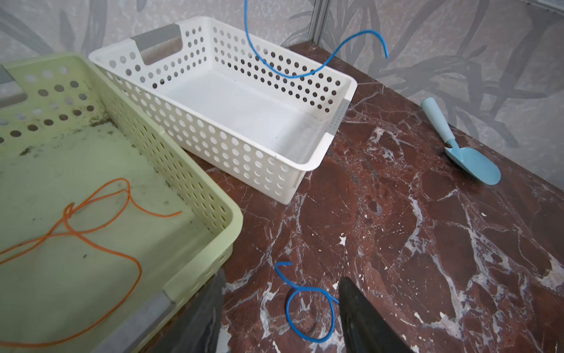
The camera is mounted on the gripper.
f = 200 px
1. If the image were rotated 180 degrees, which side would the light-blue trowel at <473, 165> be on, left or right?
left
2. If someone crossed the light-blue trowel at <473, 165> over to the gripper's opposite side, would it move left or right as seen by the camera?
left
